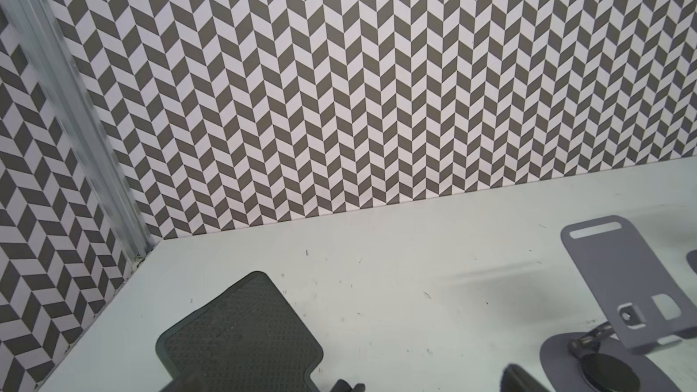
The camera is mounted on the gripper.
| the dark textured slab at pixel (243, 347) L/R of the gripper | Left. |
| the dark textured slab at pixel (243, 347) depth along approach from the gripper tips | 0.059 meters. |
